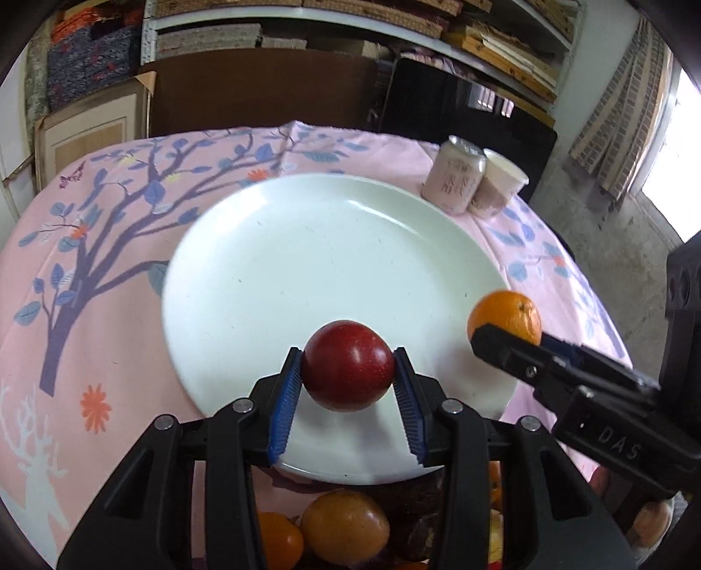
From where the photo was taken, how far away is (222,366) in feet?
0.451

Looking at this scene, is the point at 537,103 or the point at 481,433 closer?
the point at 481,433

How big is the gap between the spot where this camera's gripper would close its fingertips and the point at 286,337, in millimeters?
56

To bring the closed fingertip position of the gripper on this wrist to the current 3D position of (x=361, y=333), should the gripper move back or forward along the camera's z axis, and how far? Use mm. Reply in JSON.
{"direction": "back", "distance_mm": 19}

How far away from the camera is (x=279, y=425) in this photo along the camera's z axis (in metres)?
0.076

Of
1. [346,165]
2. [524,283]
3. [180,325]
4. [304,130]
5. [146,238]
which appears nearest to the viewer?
[180,325]

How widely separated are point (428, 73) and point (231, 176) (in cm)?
89.7

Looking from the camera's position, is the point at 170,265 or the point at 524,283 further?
the point at 524,283

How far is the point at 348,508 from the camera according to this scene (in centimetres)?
9.3

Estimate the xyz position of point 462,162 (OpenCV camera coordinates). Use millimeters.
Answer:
(137, -149, 270)

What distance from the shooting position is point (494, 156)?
30.7cm

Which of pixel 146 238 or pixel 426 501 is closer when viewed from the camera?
pixel 426 501

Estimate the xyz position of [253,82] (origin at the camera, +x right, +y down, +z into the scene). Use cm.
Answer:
(-32.3, -72.2, 69.7)

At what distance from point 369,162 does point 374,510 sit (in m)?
0.395

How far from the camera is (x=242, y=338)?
0.161 meters

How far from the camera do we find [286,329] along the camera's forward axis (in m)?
0.174

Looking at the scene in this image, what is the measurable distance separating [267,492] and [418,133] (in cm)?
111.7

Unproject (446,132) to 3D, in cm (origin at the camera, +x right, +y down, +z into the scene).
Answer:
(40.8, -63.7, 90.9)

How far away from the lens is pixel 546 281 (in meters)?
0.275

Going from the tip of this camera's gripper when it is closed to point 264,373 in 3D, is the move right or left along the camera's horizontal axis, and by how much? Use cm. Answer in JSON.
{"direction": "left", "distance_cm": 4.9}

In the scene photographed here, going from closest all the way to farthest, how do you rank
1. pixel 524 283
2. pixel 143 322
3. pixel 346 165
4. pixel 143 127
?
pixel 143 322
pixel 524 283
pixel 346 165
pixel 143 127

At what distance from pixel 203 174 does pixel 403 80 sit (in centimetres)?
84.8

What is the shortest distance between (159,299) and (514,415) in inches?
11.21

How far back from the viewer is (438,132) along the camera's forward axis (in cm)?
90.8

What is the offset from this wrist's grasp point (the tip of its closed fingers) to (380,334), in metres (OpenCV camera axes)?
(0.024, -0.003, 0.056)

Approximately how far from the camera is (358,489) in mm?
107

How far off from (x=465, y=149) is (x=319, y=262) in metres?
0.228
